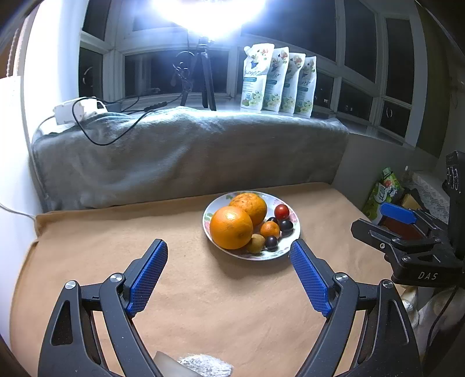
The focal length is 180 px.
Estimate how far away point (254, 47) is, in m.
0.41
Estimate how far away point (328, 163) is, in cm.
45.0
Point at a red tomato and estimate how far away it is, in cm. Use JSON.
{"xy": [281, 211], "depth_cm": 32.3}
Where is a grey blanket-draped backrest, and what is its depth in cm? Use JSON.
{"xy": [180, 152], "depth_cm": 31.5}
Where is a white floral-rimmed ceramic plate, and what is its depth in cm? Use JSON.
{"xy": [284, 242], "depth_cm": 28.6}
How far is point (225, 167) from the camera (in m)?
0.36
